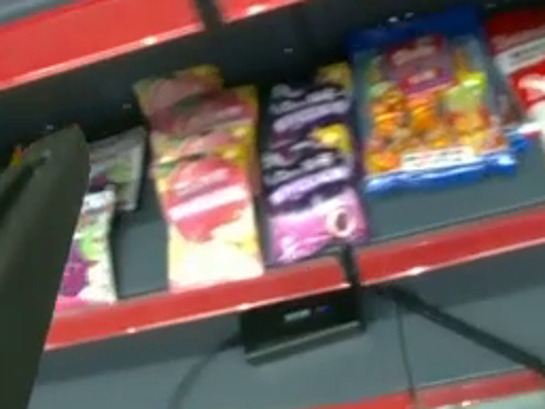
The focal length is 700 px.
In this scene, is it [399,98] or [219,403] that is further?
[219,403]

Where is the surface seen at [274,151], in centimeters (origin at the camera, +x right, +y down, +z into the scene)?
(0.4, -6.2, 84.4)

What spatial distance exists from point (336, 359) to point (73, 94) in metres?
0.560

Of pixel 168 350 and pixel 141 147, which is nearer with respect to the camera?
pixel 141 147

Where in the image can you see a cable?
(516, 354)

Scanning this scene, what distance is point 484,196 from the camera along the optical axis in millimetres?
736

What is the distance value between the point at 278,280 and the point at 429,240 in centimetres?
17.1

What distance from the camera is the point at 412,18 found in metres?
0.854

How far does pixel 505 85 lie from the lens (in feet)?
2.559

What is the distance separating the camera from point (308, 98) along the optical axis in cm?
85.9

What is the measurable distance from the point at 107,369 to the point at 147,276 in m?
0.459

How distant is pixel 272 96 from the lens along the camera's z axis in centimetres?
88.7

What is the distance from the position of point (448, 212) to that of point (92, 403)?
0.743 m

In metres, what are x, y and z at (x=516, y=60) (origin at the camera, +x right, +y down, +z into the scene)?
(0.283, -0.166, 0.793)

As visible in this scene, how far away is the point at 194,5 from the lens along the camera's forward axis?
44.9cm

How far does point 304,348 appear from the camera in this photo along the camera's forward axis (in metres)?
1.117

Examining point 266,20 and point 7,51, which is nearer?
point 7,51

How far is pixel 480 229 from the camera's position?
73.0 cm
